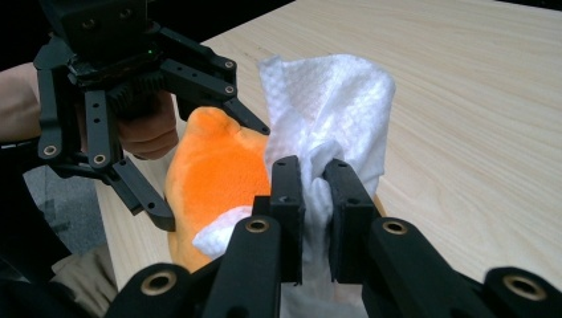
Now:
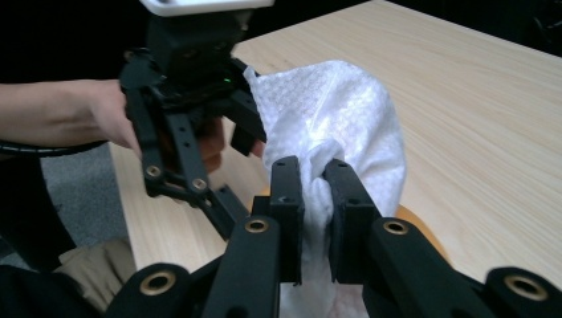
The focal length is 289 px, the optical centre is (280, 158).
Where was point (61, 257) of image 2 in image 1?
[54, 267]
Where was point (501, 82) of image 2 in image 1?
[479, 40]
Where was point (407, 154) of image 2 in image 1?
hidden
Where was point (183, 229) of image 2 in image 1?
hidden
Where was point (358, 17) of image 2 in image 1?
out of view
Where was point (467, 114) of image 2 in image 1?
[443, 76]
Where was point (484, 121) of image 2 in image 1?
[461, 80]
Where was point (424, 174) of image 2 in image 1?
[400, 140]
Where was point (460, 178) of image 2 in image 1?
[437, 139]
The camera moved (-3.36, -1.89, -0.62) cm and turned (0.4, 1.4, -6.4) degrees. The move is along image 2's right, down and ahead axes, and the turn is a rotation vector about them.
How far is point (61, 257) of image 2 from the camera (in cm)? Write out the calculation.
In image 1: (54, 267)
Lens distortion: small
Without the rotation = (54, 267) rotated by (-0.4, -1.4, 6.4) degrees = (31, 245)
Disparity in x = 31 − 61 = -30 px
Pixels from centre = 31 − 280 = -249 px
Depth = (focal length × move right − pixels from centre × move ahead) / disparity = (289 × (-3.36) − (-249) × (-0.62)) / (-30) = (-971.04 − 154.38) / (-30) = -1125.42 / (-30) = 37.5 cm
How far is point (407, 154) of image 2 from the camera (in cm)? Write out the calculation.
In image 1: hidden, so can't triangulate
Depth by eye ≈ 30.7 cm
